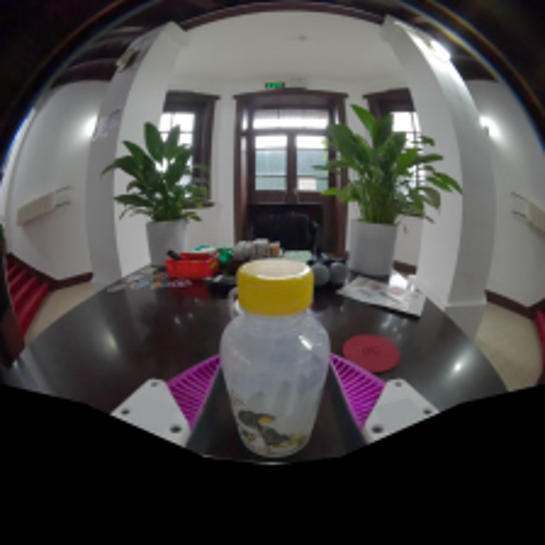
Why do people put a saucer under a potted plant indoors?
It catches the extra water that drains out so the surface underneath stays dry.
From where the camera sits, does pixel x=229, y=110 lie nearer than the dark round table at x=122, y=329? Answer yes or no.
no
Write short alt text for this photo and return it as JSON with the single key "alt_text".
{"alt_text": "A translucent bottle with a yellow lid in front of a dark table, with two potted plants and a wooden-framed doorway behind"}
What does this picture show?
It is a wide-angle view of a bright room with white walls, where a gripper is at a translucent yellow-lidded bottle by a dark table holding potted plants and assorted small items.
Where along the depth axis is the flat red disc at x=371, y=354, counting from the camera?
~27 centimeters
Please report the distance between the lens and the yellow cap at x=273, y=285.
~9 centimeters
